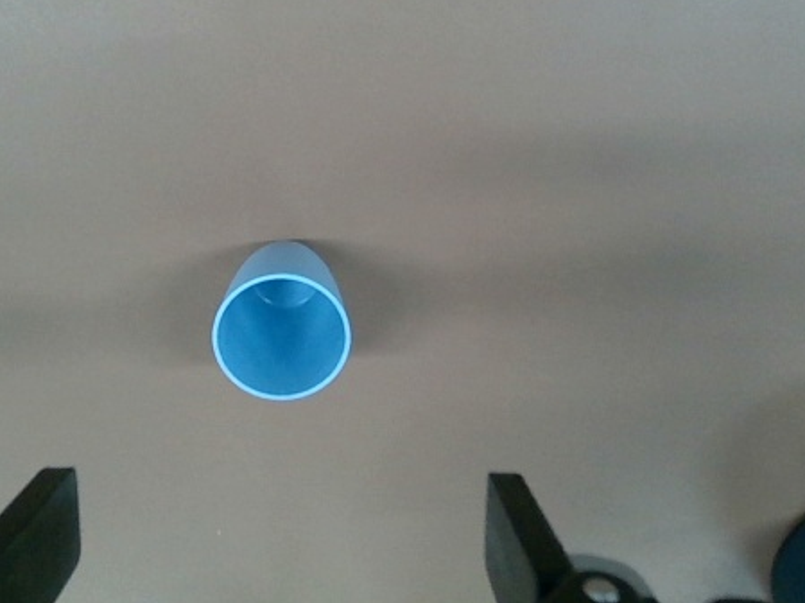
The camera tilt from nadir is 23 deg.
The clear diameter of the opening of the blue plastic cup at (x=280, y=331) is 7.2 centimetres.
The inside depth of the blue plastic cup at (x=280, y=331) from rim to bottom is 10.3 centimetres.
